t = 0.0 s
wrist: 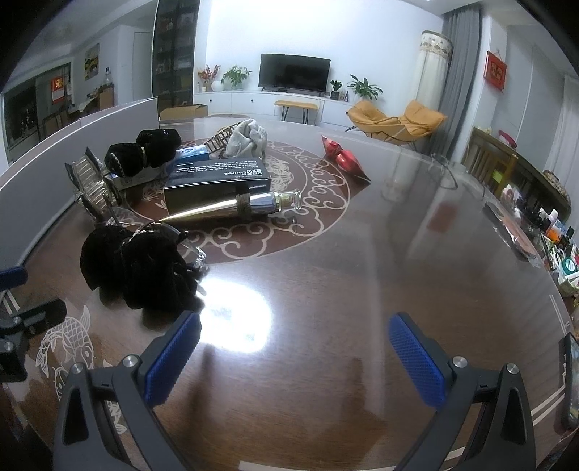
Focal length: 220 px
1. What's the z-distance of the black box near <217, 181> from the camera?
About 190 millimeters.
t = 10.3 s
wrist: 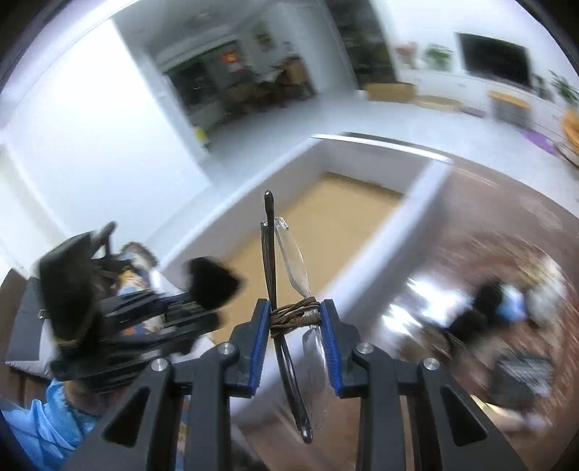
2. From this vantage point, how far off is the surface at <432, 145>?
About 1384 millimeters.
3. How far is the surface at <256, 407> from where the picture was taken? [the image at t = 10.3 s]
About 199 millimeters.
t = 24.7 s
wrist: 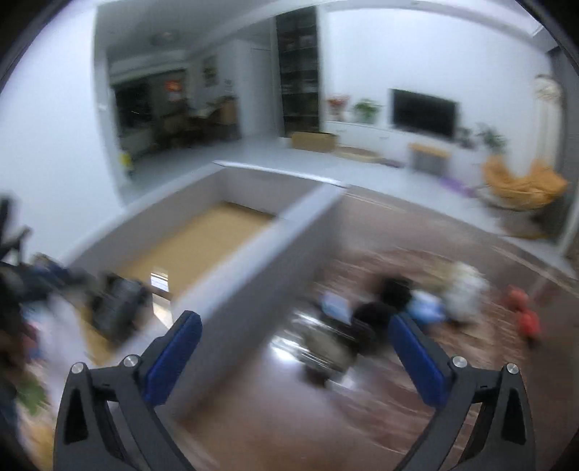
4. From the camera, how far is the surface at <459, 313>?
About 218 millimeters.
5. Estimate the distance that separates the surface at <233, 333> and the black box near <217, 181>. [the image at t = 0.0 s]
About 134 millimeters.
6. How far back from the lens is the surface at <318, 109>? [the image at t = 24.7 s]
About 2812 millimeters.
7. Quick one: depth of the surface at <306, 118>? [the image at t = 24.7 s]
About 2988 millimeters.
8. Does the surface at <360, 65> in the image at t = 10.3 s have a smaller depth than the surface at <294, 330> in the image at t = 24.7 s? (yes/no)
No.
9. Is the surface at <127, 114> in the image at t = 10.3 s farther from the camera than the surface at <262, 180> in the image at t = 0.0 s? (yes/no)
Yes.
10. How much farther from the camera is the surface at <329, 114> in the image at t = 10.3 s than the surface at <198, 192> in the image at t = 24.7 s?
2040 millimeters.
